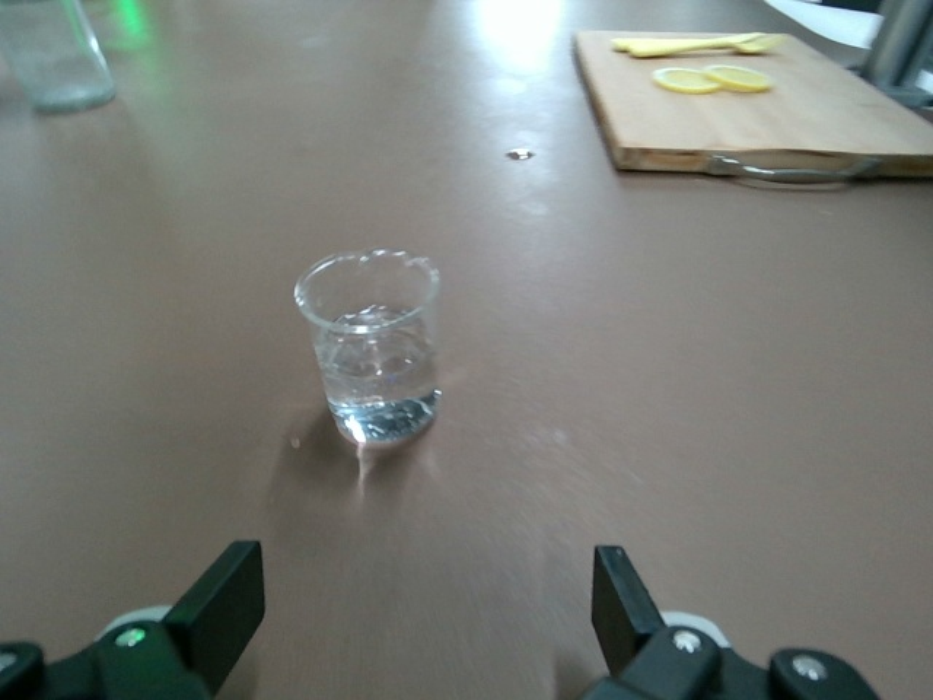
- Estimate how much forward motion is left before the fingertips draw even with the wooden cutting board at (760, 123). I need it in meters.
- To be level with the wooden cutting board at (760, 123), the gripper must still advance 0.274 meters.
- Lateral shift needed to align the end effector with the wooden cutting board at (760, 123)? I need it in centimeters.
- The arm's lateral step to align the jaws with the wooden cutting board at (760, 123) is 22.9 centimeters right.
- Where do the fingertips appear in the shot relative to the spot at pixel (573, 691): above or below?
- In the shot, the fingertips are above the spot at pixel (573, 691).
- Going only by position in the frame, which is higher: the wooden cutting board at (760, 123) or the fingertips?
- The wooden cutting board at (760, 123) is higher in the frame.
